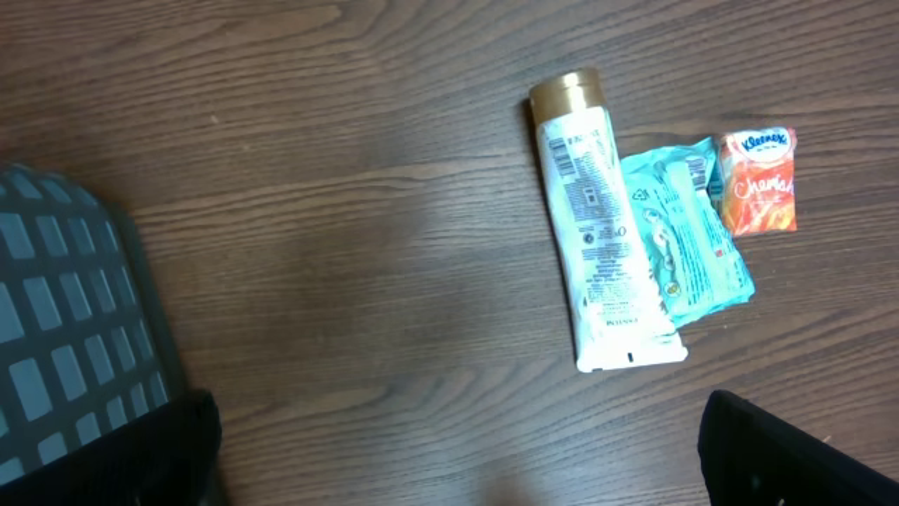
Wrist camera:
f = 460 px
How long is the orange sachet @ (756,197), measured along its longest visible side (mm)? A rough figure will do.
Approx. 71 millimeters.

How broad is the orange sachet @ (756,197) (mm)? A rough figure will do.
Approx. 47 millimeters.

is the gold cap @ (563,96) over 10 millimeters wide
Yes.

